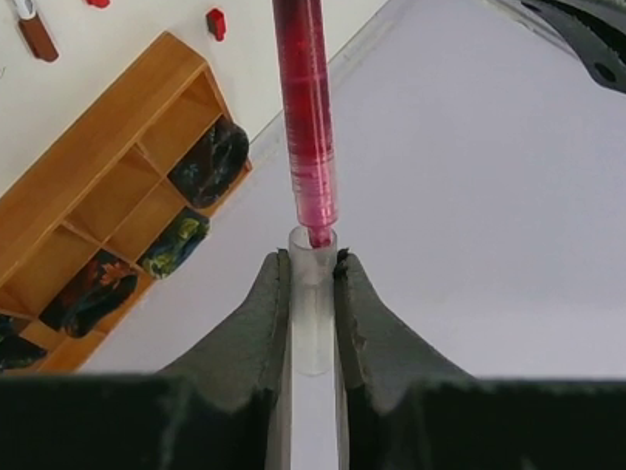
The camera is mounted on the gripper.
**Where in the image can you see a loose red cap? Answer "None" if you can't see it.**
(215, 22)

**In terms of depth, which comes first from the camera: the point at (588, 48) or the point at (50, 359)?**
The point at (588, 48)

